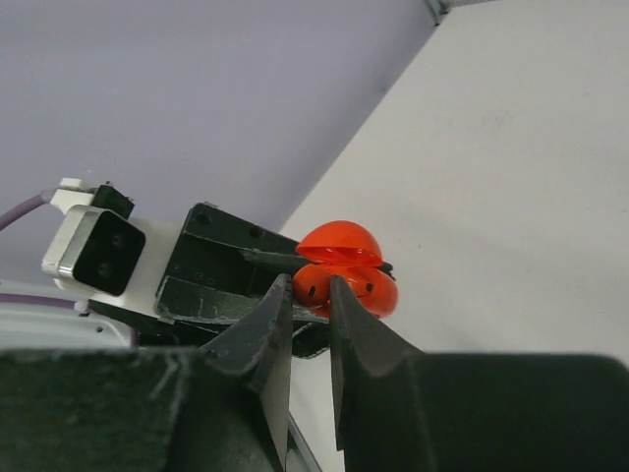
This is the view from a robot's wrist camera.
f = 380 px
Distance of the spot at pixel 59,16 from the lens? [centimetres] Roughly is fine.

52 centimetres.

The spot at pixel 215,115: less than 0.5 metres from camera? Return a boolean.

False

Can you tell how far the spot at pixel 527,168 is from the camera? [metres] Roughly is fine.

0.44 metres.

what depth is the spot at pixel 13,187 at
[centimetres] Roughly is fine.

58 centimetres.

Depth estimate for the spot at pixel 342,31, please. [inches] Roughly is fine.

28 inches.

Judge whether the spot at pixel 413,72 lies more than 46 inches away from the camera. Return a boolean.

False

